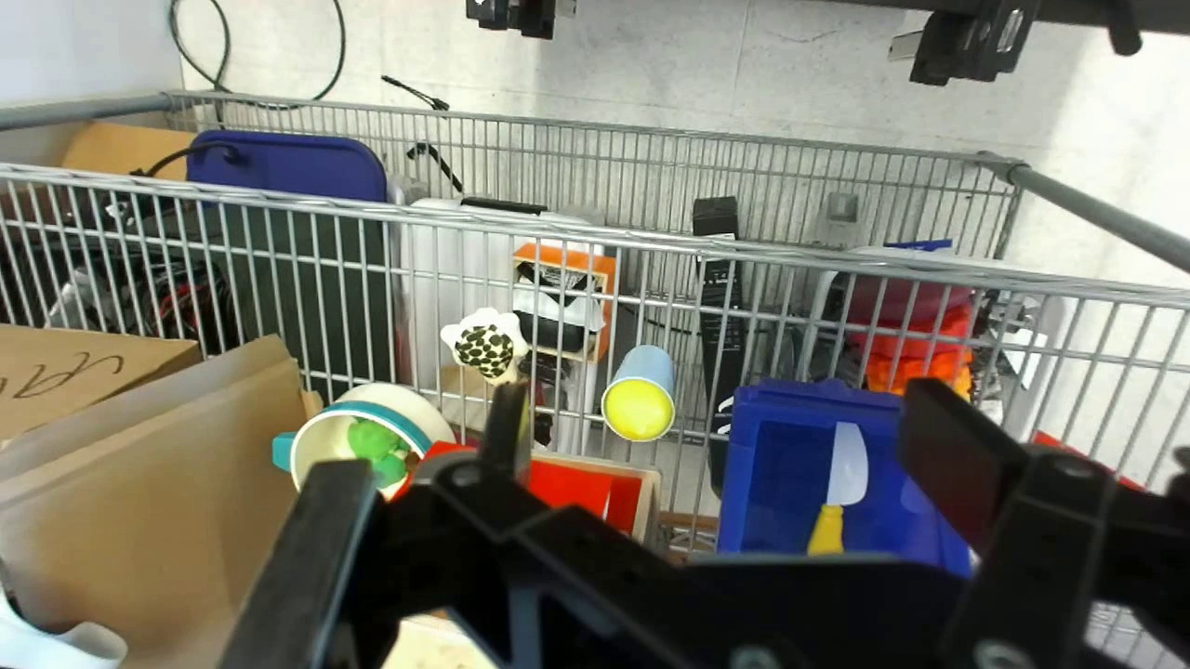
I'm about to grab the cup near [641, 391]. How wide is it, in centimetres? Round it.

5 cm

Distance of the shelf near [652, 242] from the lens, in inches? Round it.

19 in

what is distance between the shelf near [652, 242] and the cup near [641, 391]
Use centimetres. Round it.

11 cm

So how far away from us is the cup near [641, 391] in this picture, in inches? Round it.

17 in

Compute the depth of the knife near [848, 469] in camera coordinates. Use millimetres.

491 mm

